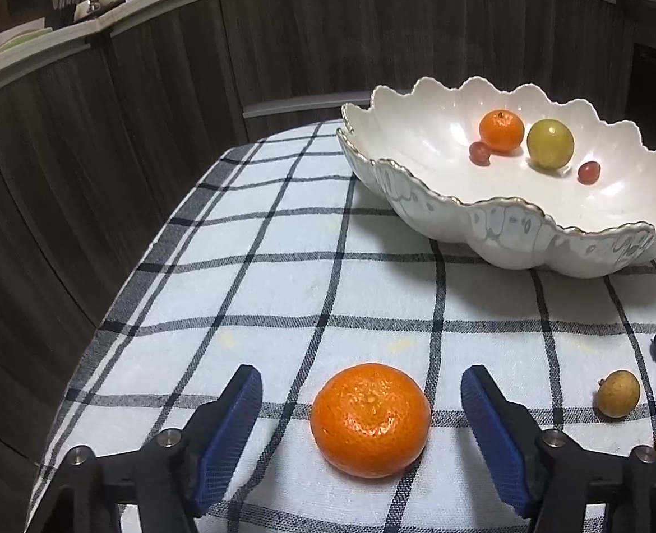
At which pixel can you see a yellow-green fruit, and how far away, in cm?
(550, 144), 24.6 cm

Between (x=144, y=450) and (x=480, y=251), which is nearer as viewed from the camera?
(x=144, y=450)

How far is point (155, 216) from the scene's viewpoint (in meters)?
1.03

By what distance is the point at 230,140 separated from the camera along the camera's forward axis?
85.7cm

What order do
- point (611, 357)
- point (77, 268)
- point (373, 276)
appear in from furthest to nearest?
point (77, 268)
point (373, 276)
point (611, 357)

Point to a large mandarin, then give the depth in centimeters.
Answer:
[371,421], 10.6 centimeters

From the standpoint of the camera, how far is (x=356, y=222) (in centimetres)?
24.8

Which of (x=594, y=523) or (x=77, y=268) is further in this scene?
(x=77, y=268)

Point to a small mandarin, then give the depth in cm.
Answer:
[501, 130], 28.2 cm

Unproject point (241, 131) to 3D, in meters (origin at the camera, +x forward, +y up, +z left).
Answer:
(0.838, 0.352, 0.232)

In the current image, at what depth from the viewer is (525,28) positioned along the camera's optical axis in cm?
54.6

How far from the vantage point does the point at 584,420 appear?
11.3 centimetres

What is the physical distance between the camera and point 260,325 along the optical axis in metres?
0.19

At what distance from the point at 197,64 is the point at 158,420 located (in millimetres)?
849

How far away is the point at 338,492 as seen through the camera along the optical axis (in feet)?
0.37

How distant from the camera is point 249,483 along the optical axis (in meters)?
0.12

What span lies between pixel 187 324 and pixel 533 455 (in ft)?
0.61

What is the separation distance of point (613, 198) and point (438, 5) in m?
0.61

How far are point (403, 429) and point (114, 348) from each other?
179mm

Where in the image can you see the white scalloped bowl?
[477, 202]

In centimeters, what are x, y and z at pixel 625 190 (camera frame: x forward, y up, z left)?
(21.4, 7.2, -25.8)
